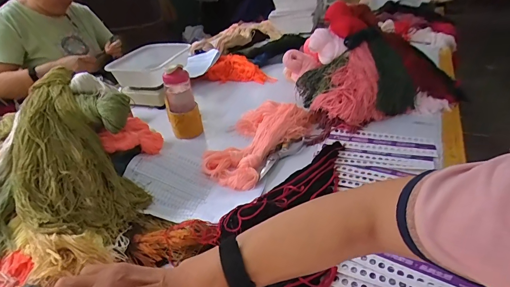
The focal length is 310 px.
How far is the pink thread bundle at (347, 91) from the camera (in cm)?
89.9
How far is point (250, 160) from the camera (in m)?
0.765
